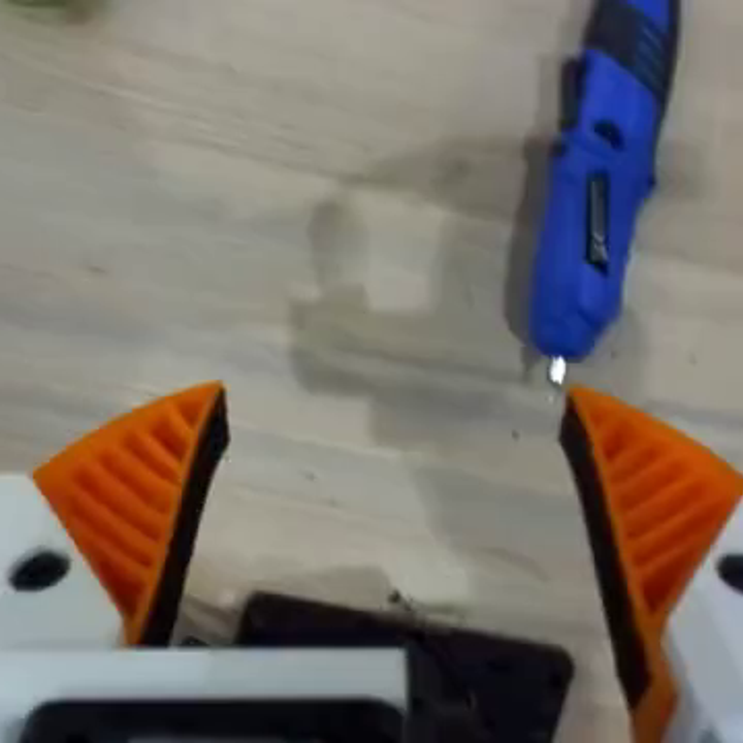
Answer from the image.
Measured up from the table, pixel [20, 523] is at 32.1cm.
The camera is 41.5cm above the table.
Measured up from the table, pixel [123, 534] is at 31.8cm.
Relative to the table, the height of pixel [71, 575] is 32.9cm.
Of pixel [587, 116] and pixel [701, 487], pixel [587, 116] is lower.
